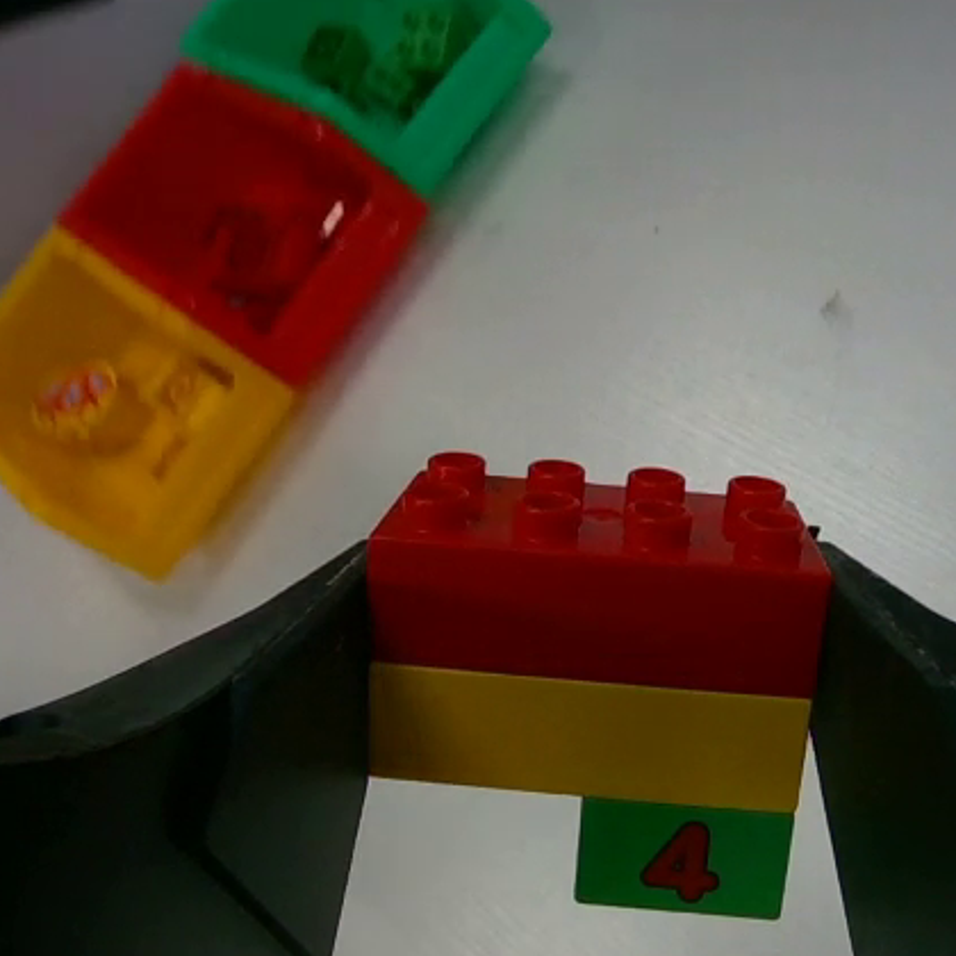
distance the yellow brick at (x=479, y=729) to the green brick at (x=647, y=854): 3 centimeters
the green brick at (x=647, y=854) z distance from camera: 13 centimeters
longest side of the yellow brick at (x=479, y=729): 6 centimeters
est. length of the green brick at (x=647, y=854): 3 centimeters
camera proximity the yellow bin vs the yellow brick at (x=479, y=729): the yellow brick
